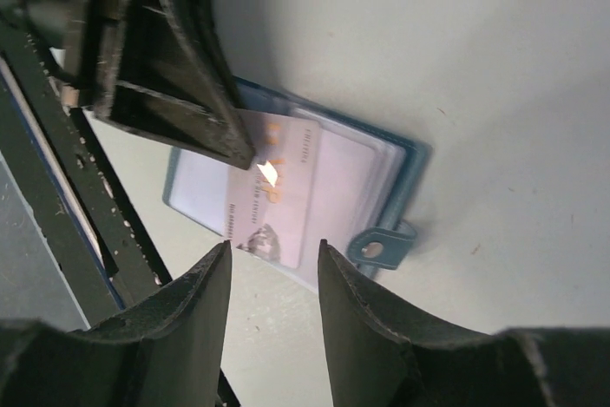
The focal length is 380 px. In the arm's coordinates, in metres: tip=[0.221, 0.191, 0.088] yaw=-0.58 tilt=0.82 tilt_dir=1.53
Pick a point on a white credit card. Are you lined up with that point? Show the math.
White credit card: pixel (267, 206)
Spot straight below the gripper: (328, 218)
Error right in the image: about -0.039 m
Error up in the image: about 0.003 m
Image right, in the arm's axes = (cos(yaw), sin(yaw)) = (cos(-0.58), sin(-0.58)) = (0.836, -0.548)
Image up, in the arm's axes = (-sin(yaw), cos(yaw)) = (0.548, 0.836)
Move = error right * image right + error up * image up = -0.039 * (0.836, -0.548) + 0.003 * (0.548, 0.836) = (-0.031, 0.024) m
New position = tip + move = (0.221, 0.191) + (-0.031, 0.024) = (0.190, 0.215) m
Distance to move = sqrt((-0.031)^2 + 0.024^2) = 0.039 m
Lined up (within 0.02 m)? 0.039 >= 0.02, so no
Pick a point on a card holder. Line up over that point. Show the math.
Card holder: pixel (377, 247)
Spot straight below the gripper: (328, 218)
Error right in the image: about 0.031 m
Error up in the image: about -0.006 m
Image right, in the arm's axes = (cos(yaw), sin(yaw)) = (cos(-0.58), sin(-0.58)) = (0.836, -0.548)
Image up, in the arm's axes = (-sin(yaw), cos(yaw)) = (0.548, 0.836)
Move = error right * image right + error up * image up = 0.031 * (0.836, -0.548) + (-0.006) * (0.548, 0.836) = (0.023, -0.022) m
New position = tip + move = (0.221, 0.191) + (0.023, -0.022) = (0.244, 0.169) m
Distance to move = sqrt(0.023^2 + (-0.022)^2) = 0.032 m
Lined up to begin with (within 0.02 m)? 0.032 >= 0.02, so no
